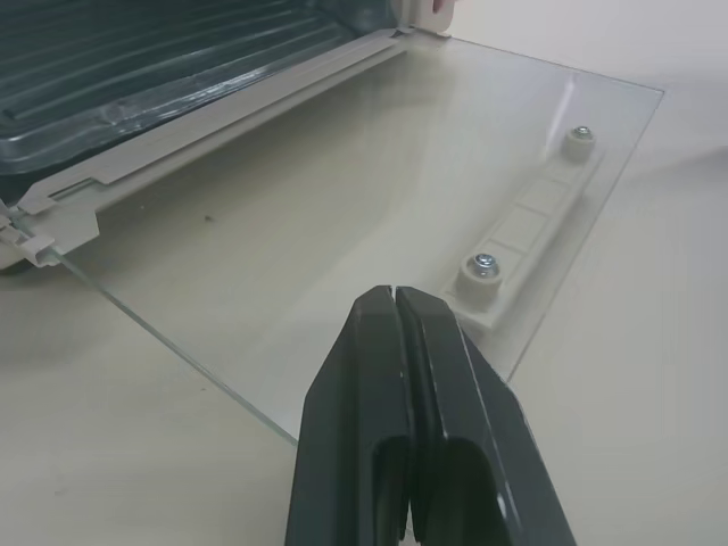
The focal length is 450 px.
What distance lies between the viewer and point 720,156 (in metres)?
0.226

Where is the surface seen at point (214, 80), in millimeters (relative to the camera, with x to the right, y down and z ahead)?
(-64, -84, 191)

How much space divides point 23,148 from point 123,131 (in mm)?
31

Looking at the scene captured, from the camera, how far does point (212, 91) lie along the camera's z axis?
0.183 m

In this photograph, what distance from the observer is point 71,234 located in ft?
0.432

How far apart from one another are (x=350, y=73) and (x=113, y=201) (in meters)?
0.143

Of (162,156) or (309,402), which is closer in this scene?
(309,402)

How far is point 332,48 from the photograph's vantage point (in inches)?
9.11

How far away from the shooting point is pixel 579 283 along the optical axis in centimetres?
15.6

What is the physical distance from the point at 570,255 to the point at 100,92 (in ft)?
0.636

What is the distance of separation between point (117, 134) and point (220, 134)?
0.035 meters

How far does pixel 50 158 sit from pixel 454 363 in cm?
14.7

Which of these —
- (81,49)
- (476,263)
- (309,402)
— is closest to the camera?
(309,402)

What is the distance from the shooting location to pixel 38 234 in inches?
5.04

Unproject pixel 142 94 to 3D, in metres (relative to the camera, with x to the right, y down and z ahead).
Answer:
(-0.088, -0.072, 0.177)

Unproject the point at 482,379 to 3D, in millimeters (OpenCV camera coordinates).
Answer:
(17, 15, 66)

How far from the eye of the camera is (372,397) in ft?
0.201

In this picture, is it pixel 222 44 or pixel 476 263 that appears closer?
pixel 476 263

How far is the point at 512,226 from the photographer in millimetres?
161

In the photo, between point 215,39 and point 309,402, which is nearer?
point 309,402

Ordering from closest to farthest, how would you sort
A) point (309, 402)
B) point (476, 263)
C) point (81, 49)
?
1. point (309, 402)
2. point (476, 263)
3. point (81, 49)

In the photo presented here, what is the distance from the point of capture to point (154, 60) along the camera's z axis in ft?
0.650
